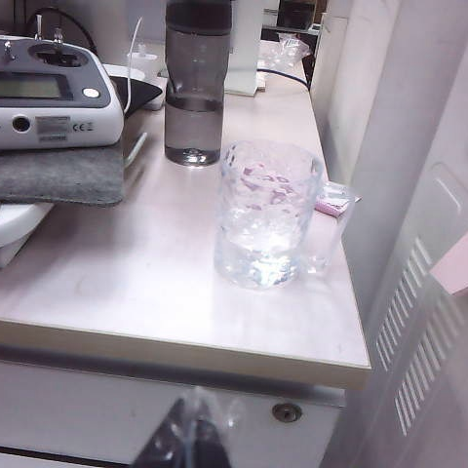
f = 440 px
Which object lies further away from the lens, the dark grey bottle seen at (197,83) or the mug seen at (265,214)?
The dark grey bottle is the farther one.
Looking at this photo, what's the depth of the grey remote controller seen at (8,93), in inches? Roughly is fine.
Roughly 14 in.
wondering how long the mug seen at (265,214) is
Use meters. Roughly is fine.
0.12 m or so.
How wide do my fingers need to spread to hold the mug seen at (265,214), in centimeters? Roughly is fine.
Around 7 cm, I'd say.
